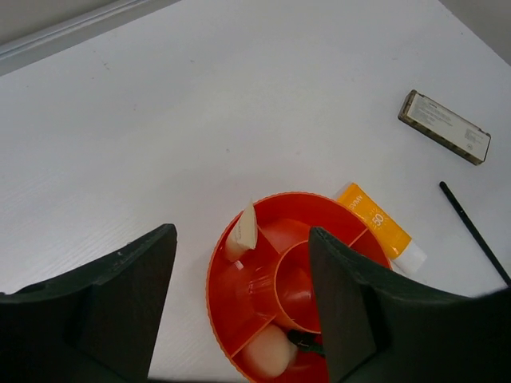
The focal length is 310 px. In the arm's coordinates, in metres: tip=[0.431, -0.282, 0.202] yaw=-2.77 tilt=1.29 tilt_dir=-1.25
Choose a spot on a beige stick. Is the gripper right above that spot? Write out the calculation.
Beige stick: at (242, 231)
Going straight down, the gripper lands at: (218, 268)
Error right in the picture ~ 0.006 m
Error up in the picture ~ 0.010 m
Picture right, in the arm's axes = (cos(yaw), sin(yaw)) = (cos(-2.77), sin(-2.77)) = (-0.932, -0.363)
Picture up, in the arm's axes = (-sin(yaw), cos(yaw)) = (0.363, -0.932)
Move = error right * picture right + error up * picture up = 0.006 * (-0.932, -0.363) + 0.010 * (0.363, -0.932) = (-0.002, -0.011) m
Goal = tip + move = (0.431, -0.282) + (-0.002, -0.011) = (0.429, -0.293) m
Distance to move = sqrt((-0.002)**2 + (-0.011)**2) = 0.011 m
Lined up (within 0.02 m)? 0.011 < 0.02, so yes
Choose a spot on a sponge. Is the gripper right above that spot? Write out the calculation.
Sponge: at (267, 351)
Going straight down, the gripper lands at: (218, 268)
Error right in the picture ~ 0.037 m
Error up in the picture ~ -0.059 m
Picture right, in the arm's axes = (cos(yaw), sin(yaw)) = (cos(-2.77), sin(-2.77)) = (-0.932, -0.363)
Picture up, in the arm's axes = (-sin(yaw), cos(yaw)) = (0.363, -0.932)
Move = error right * picture right + error up * picture up = 0.037 * (-0.932, -0.363) + (-0.059) * (0.363, -0.932) = (-0.056, 0.042) m
Goal = tip + move = (0.431, -0.282) + (-0.056, 0.042) = (0.375, -0.240) m
Distance to move = sqrt((-0.056)**2 + 0.042**2) = 0.070 m
Lined up (within 0.02 m)? 0.070 >= 0.02, so no
